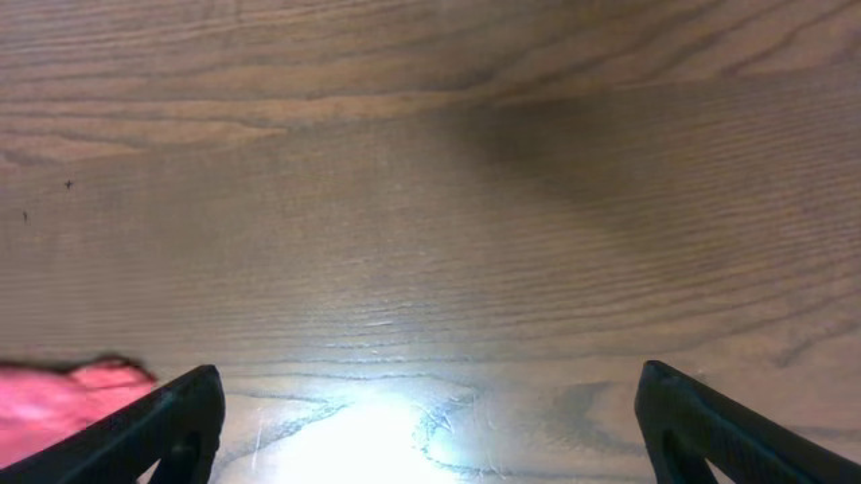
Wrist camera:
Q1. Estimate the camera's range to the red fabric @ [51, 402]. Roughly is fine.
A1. 29 cm.

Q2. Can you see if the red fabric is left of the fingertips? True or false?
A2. True

